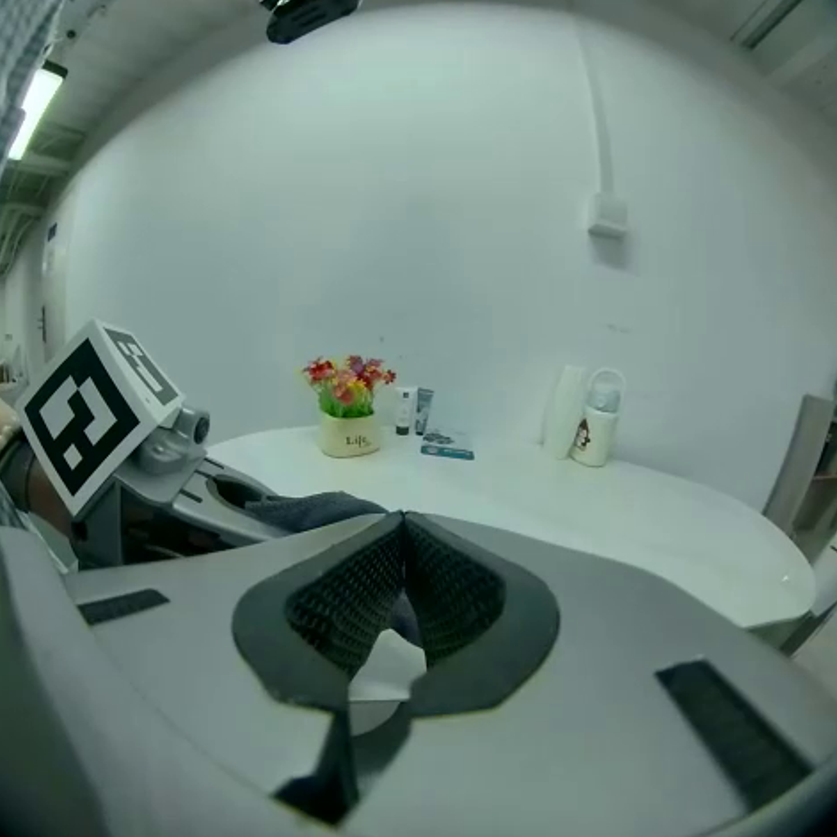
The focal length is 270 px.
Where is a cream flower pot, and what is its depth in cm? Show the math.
Position in the image: (342, 436)
Edge pixels: (318, 434), (379, 438)
Size in the image = √((379 - 318)² + (438 - 434)²) = 61 px
Real size ≈ 11.9 cm
Depth = focal length · real size / size in the image = 270 · 11.9 / 61 = 52.7 cm
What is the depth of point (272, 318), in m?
0.720
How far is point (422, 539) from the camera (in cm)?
9.3
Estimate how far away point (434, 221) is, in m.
0.586
